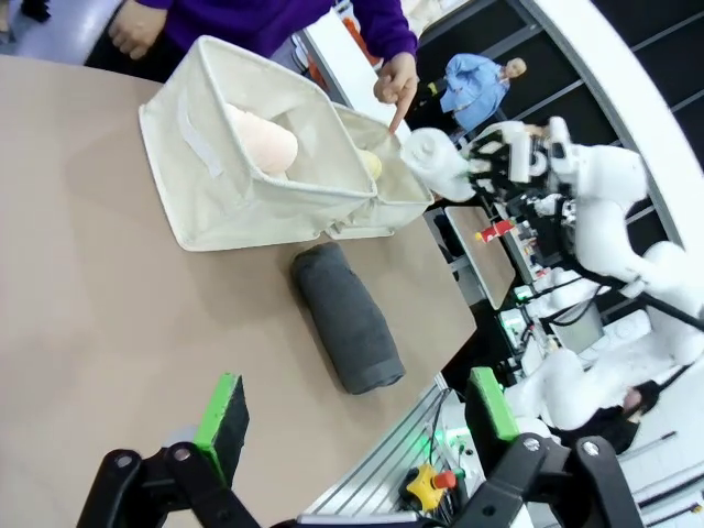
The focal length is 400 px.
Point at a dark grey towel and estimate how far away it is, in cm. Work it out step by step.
Pixel: (350, 323)
Edge pixels: (314, 247), (379, 386)
Size in the image = √((379 - 314)² + (386 - 247)²) = 153 px
True size ≈ 20.0 cm
Depth = focal length · true size / size in the image = 400 · 20.0 / 153 = 52.3 cm
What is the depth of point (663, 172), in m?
3.036
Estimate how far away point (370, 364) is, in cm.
49.2
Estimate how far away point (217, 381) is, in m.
0.376
